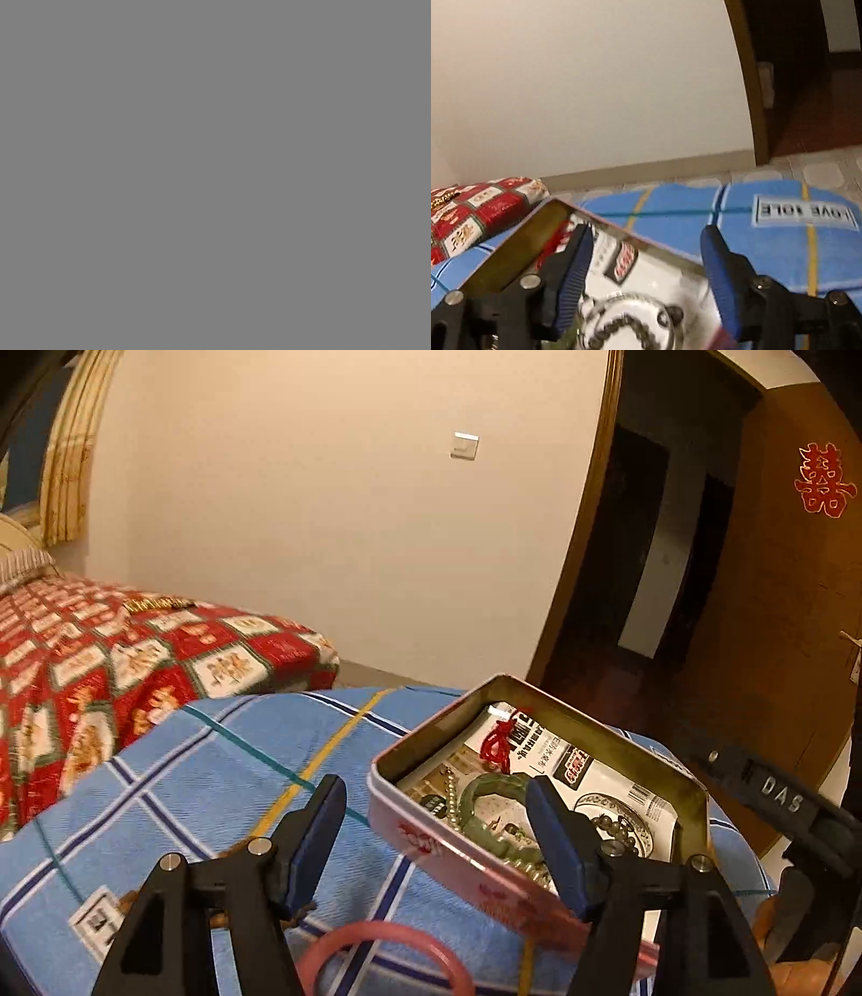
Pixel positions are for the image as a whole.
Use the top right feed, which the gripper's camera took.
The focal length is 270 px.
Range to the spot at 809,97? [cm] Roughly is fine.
~166 cm
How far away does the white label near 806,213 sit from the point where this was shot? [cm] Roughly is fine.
~19 cm
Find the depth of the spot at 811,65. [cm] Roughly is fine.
~214 cm
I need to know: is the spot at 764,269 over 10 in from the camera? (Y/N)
N
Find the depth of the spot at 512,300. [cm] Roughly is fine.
~7 cm
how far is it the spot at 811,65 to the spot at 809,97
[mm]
~826 mm
